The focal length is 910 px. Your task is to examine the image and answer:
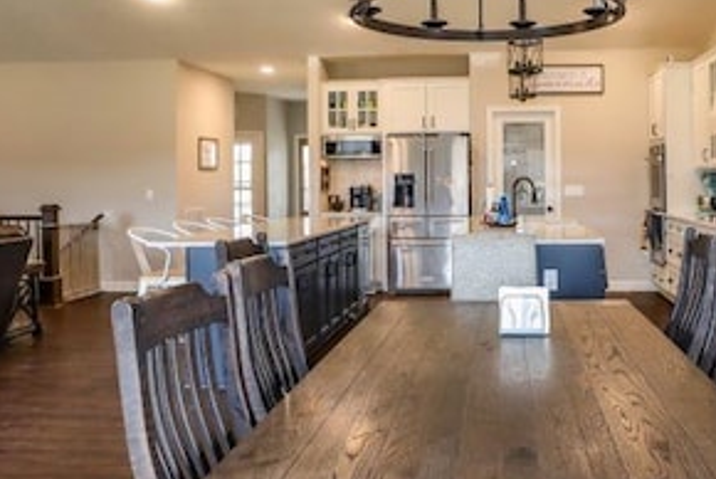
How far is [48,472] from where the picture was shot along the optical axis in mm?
3846

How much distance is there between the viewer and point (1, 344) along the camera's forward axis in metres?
6.87

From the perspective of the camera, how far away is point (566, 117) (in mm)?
9555

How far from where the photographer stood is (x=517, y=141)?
380 inches

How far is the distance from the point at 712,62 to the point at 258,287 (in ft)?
20.4

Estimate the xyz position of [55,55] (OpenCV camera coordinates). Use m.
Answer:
(-3.38, -2.06, 10.14)

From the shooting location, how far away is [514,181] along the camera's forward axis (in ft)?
31.8

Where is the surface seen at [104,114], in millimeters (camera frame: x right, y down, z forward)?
(-2849, -1408, 10212)

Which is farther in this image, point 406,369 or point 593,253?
point 593,253

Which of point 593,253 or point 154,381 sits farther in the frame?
point 593,253

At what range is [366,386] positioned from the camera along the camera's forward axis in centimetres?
206

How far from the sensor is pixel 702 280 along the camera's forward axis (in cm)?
306

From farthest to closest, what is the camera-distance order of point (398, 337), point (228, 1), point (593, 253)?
point (228, 1), point (593, 253), point (398, 337)

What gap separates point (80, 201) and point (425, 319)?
26.5ft

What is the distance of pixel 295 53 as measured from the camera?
32.6ft

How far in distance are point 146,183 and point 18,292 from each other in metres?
3.54

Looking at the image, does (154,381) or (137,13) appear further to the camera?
(137,13)

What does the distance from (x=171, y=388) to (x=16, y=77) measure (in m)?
9.56

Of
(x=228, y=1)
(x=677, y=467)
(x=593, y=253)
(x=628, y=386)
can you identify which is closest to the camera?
(x=677, y=467)

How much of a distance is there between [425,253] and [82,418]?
5383 millimetres

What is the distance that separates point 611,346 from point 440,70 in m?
8.09

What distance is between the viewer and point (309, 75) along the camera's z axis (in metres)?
10.0

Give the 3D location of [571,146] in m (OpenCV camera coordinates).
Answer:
(2.27, -0.98, 9.56)
